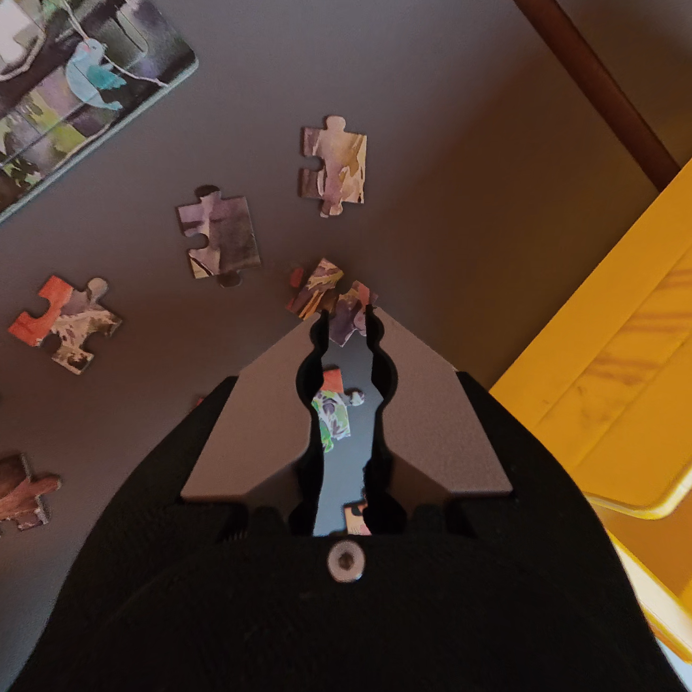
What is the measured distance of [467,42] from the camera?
0.531ft

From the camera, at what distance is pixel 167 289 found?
15.1 cm

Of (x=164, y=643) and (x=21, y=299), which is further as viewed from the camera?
(x=21, y=299)

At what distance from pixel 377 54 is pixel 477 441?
0.618 feet

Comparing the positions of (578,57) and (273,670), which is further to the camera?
(578,57)

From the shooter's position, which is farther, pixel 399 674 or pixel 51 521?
pixel 51 521

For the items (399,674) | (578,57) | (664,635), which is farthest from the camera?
(578,57)

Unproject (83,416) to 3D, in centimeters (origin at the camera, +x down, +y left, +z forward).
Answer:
(3.2, 12.0, 15.0)

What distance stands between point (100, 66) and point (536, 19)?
0.22 m

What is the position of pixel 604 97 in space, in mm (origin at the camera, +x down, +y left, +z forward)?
(-141, -147, 174)

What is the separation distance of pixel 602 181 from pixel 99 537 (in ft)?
0.85

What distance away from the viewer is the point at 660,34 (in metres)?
0.17

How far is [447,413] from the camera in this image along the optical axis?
8.2 centimetres

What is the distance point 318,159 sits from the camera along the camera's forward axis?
157mm

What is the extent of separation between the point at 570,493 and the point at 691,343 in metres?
0.08

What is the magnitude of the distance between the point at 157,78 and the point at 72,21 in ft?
0.13

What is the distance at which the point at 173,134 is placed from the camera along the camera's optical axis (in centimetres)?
14.7

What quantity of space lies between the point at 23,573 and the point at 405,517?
0.18 meters

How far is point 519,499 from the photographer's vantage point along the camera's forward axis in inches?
2.47

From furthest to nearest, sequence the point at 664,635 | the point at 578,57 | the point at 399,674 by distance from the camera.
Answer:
the point at 578,57 → the point at 664,635 → the point at 399,674

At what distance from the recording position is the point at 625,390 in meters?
0.10

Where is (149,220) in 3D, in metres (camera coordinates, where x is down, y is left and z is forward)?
(-0.058, 0.091, 0.148)

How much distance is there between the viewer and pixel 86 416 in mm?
150
